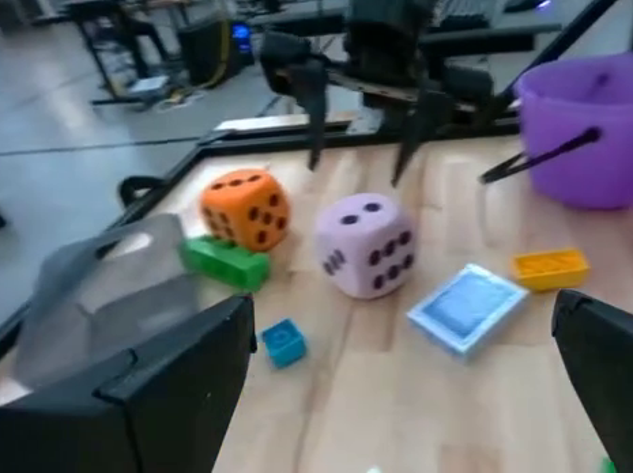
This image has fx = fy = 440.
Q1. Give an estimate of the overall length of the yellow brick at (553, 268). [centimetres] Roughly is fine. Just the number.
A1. 7

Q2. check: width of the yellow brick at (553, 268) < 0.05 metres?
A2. yes

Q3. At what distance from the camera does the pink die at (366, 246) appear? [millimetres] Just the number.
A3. 404

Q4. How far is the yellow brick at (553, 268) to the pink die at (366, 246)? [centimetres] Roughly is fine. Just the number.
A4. 18

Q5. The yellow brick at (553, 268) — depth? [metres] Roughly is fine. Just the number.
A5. 0.41

